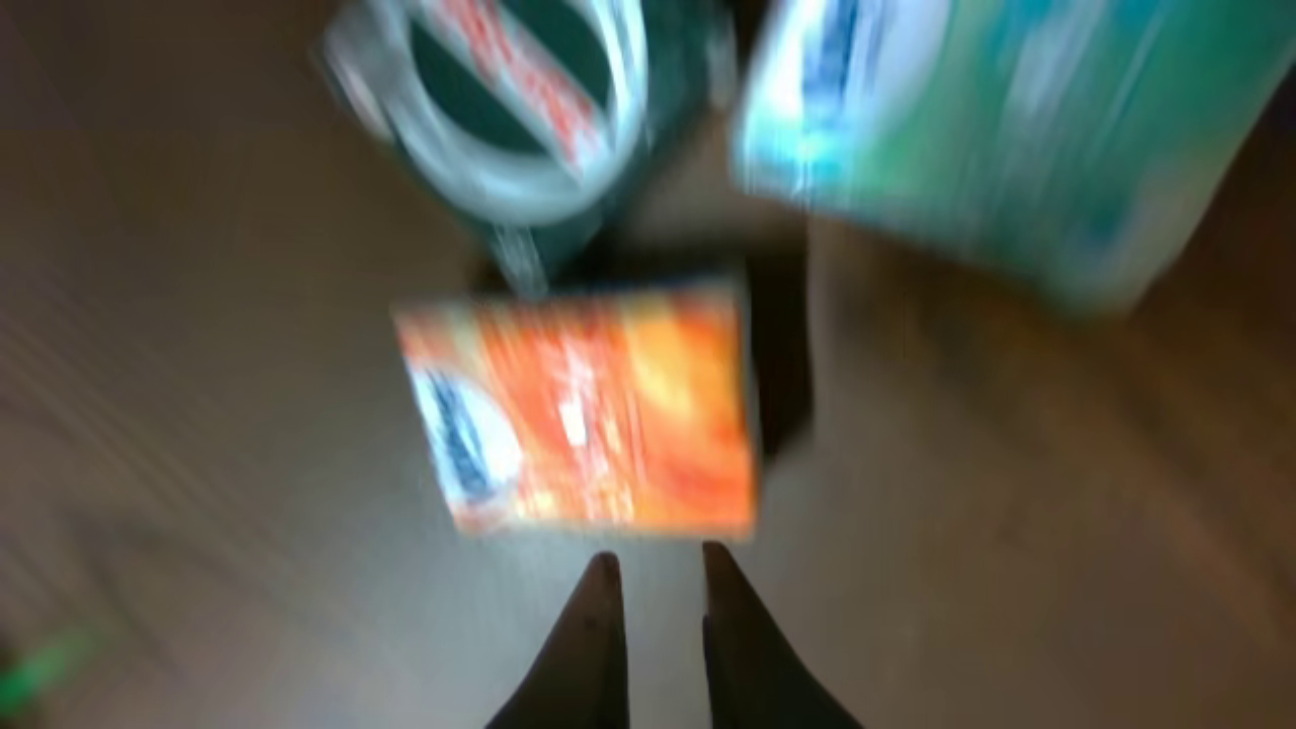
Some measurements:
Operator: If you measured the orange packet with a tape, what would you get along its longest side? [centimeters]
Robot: 7.0
